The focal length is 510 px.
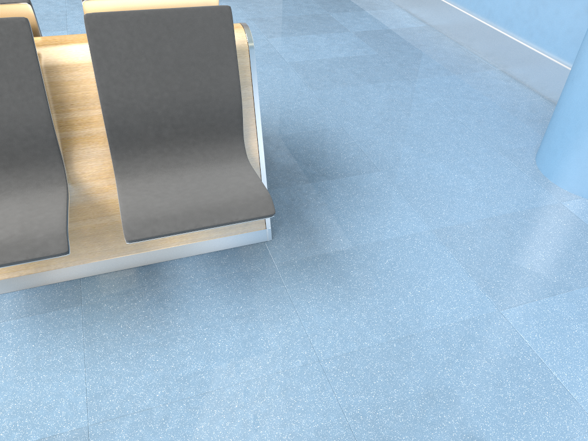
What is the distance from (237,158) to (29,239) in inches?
30.6

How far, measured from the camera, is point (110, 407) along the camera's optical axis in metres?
1.55

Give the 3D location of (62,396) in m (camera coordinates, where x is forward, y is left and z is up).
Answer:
(1.57, 0.72, -0.54)

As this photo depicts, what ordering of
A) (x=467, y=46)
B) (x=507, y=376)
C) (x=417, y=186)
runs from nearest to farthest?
1. (x=507, y=376)
2. (x=417, y=186)
3. (x=467, y=46)

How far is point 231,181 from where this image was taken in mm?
1816

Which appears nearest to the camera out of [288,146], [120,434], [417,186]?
[120,434]

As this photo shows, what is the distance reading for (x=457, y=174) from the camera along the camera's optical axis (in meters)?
2.65

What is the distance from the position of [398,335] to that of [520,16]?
279cm

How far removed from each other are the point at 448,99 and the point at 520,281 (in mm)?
1658

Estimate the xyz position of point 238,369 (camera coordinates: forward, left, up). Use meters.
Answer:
(1.68, 0.18, -0.49)

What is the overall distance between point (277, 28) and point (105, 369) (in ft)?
11.0

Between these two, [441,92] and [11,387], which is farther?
[441,92]

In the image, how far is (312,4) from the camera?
15.7 ft

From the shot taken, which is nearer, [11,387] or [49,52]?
[11,387]

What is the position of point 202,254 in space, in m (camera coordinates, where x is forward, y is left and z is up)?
(2.10, 0.37, -0.14)

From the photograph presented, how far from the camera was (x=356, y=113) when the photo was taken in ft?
10.3

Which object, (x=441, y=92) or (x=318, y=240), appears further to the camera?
(x=441, y=92)

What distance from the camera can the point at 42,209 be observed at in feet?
5.42

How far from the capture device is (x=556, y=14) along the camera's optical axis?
327 centimetres

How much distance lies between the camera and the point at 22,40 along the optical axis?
1.60m

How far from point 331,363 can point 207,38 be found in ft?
3.94

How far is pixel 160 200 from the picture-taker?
5.58 feet

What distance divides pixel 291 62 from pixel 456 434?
9.38ft
